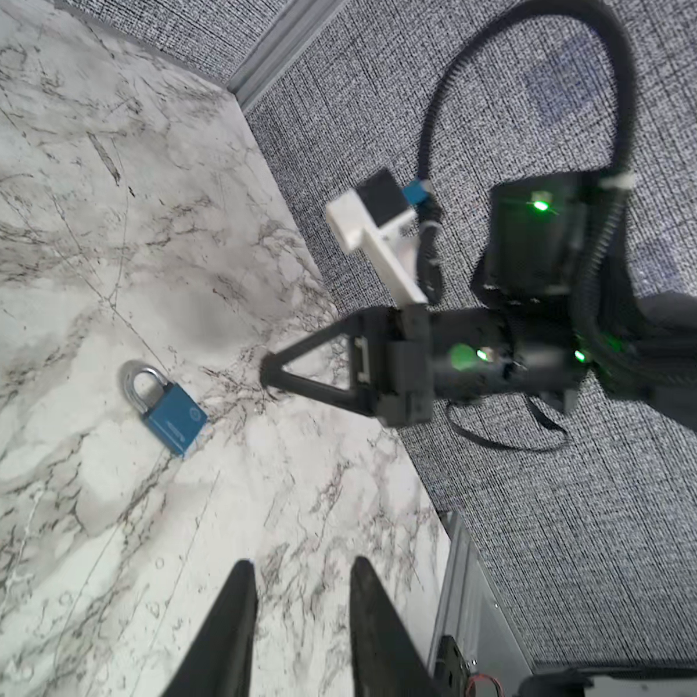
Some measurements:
(1) Left or right: which lateral move takes the gripper away from the silver shackle?
Solution: Right.
(2) Which sideways direction should the gripper take to line up with the padlock?
Solution: Left.
